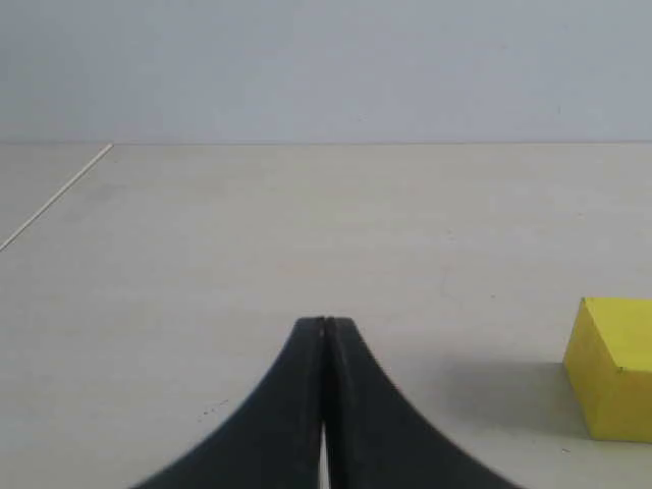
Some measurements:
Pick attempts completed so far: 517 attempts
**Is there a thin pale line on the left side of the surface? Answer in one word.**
Yes

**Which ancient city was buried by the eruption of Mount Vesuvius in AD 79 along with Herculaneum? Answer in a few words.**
The Roman city of Pompeii

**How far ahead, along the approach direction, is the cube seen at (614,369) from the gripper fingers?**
12.5 centimeters.

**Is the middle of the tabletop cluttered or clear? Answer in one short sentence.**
The middle of the tabletop is clear.

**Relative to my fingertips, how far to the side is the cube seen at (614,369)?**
Right 15.4 centimeters.

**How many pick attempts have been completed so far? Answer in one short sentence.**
517 pick attempts have been completed so far.

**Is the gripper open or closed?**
The gripper looks closed, with its two dark fingers together.

